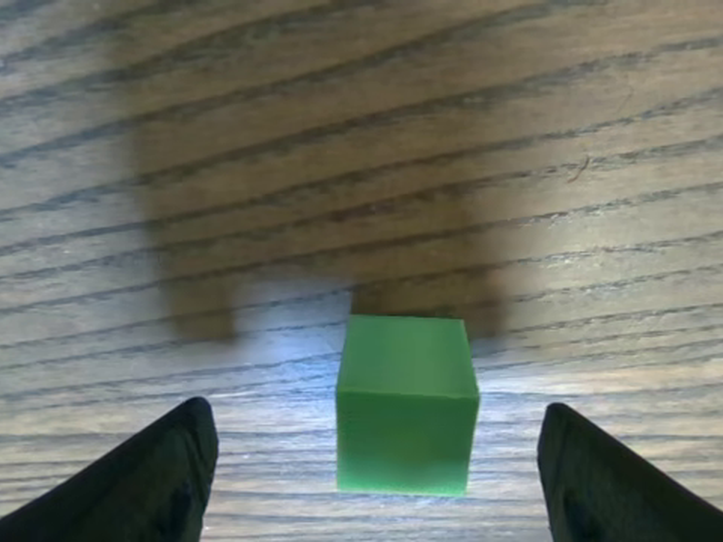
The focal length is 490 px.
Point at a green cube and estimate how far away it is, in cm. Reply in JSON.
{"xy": [407, 402], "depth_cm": 8.9}
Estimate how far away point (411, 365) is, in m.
0.096
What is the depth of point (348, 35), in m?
0.093
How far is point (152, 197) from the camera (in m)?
0.108
